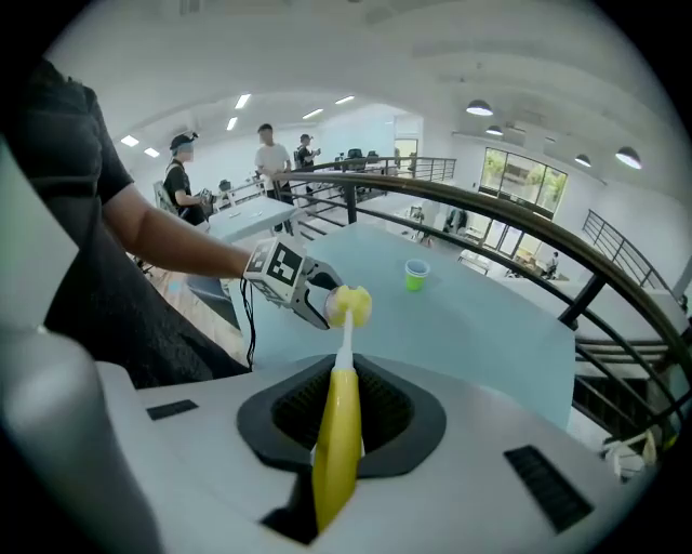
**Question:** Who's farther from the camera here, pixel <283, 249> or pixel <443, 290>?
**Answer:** pixel <443, 290>

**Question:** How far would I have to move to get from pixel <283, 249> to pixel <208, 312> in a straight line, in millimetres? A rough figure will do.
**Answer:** 2038

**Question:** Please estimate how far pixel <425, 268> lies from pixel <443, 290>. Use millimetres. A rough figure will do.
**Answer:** 121

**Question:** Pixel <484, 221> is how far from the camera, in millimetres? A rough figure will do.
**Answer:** 4339

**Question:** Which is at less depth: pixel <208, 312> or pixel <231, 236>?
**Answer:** pixel <231, 236>

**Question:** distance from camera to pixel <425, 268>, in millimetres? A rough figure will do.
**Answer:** 476

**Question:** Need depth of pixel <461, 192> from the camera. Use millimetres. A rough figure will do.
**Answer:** 545

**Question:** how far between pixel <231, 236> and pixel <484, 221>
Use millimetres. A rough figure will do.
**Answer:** 6686

